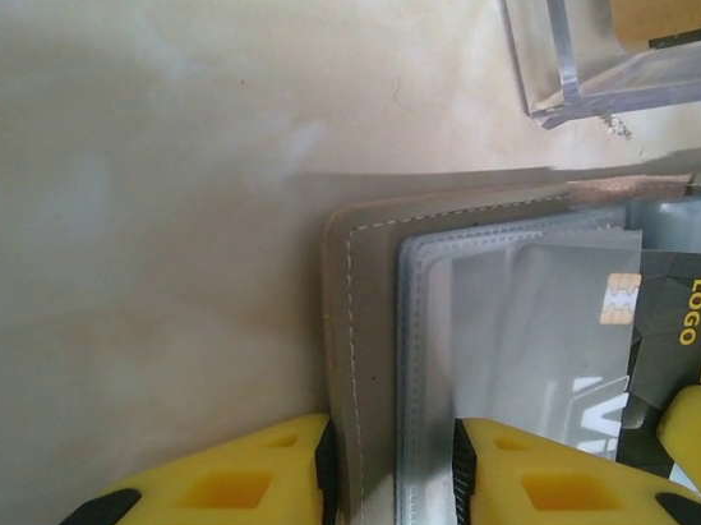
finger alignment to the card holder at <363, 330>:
left: 0.006 metres, then up: 0.026 metres
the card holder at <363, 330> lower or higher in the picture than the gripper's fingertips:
higher
